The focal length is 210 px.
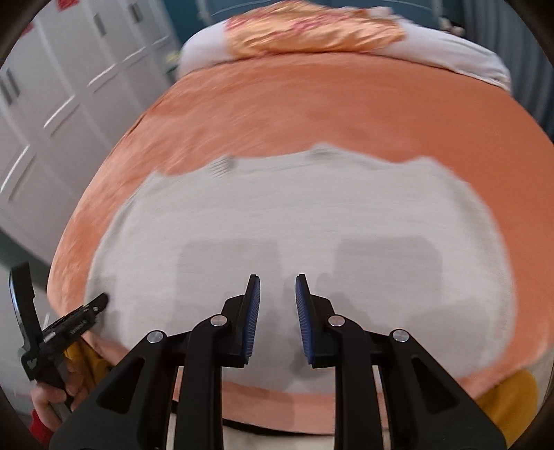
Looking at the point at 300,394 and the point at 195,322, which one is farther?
the point at 195,322

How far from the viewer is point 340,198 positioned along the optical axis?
0.728 ft

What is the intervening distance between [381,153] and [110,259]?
41.0cm

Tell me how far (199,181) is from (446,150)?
1.235 feet

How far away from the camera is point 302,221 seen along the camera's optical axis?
0.215m

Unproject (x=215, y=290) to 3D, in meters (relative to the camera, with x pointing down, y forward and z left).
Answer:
(0.062, 0.196, 0.058)

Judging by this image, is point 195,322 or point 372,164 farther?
point 372,164

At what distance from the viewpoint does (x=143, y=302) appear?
0.658 feet

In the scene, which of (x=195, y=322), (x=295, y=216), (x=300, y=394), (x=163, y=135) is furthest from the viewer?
(x=163, y=135)

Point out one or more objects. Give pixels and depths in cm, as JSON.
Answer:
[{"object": "sweater", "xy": [294, 214], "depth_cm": 22.1}]

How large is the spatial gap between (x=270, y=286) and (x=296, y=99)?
36.9cm

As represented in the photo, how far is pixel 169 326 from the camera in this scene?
18.2 cm

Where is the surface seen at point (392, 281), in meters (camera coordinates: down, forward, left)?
(0.049, 0.166, -0.104)

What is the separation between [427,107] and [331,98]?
8.31 inches

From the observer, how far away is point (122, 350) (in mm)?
173

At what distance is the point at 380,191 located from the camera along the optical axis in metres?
0.219

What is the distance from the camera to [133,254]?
23.9 cm

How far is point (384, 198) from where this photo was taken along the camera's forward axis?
0.213m
